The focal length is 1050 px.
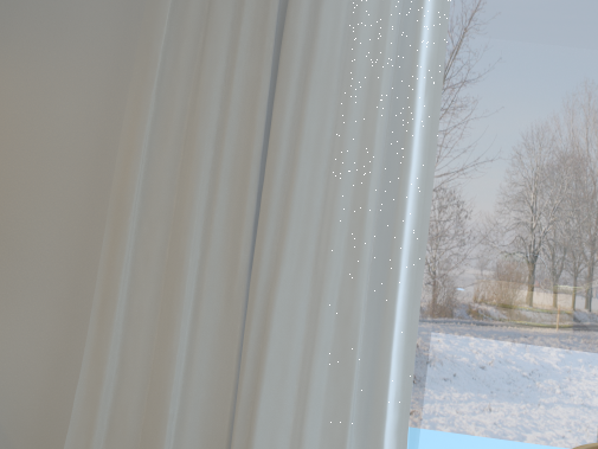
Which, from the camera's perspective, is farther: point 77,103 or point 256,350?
point 77,103

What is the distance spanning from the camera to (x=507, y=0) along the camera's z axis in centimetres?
255

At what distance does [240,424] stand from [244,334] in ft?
0.64

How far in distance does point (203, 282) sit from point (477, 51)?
87 centimetres

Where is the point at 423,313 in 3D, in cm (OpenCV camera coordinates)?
(30, 21, 259)

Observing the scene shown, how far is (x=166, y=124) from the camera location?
2506 millimetres

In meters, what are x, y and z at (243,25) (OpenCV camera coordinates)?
(-0.13, -0.47, 2.46)

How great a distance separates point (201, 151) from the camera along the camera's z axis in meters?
2.47

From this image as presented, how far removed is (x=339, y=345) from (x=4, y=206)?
89cm

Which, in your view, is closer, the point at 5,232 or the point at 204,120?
the point at 204,120

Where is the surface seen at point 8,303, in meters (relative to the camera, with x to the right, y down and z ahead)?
(-0.70, 0.18, 2.63)

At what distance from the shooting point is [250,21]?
2.47 meters

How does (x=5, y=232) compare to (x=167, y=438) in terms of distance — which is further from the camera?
(x=5, y=232)

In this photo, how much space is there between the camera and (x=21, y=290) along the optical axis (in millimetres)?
2624

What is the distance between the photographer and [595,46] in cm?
252

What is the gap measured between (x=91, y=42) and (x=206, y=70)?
0.33m

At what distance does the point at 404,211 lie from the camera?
2.42m

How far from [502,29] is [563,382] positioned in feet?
2.86

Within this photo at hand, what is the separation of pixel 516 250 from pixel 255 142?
69cm

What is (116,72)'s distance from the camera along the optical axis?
2.58 meters

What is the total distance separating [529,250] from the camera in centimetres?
256
